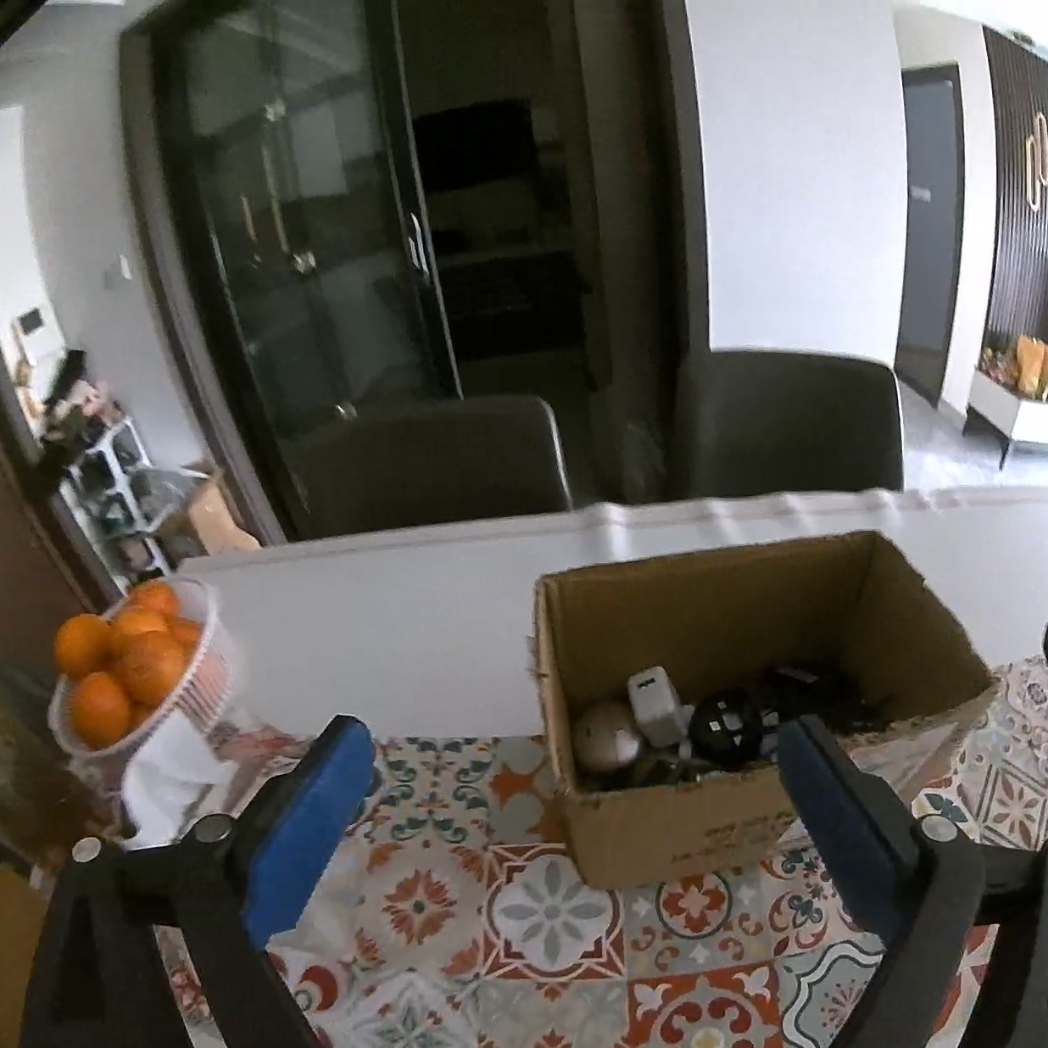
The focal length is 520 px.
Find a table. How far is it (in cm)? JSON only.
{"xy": [428, 610], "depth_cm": 52.3}
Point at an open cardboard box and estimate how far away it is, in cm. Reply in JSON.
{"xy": [666, 835], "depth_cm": 22.8}
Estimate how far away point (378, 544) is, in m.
0.621
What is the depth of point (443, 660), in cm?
46.9
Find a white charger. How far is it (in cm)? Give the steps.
Location: (656, 705)
Endpoints: (640, 672), (674, 745)
Apparent span = sqrt((674 - 640)**2 + (745 - 672)**2) = 81 px
Real span ~ 5.7 cm
Depth = focal length * real span / apparent span = 520 * 5.7 / 81 = 36.6 cm
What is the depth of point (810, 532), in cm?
55.2
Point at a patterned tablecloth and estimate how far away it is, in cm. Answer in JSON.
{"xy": [547, 924], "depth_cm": 28.6}
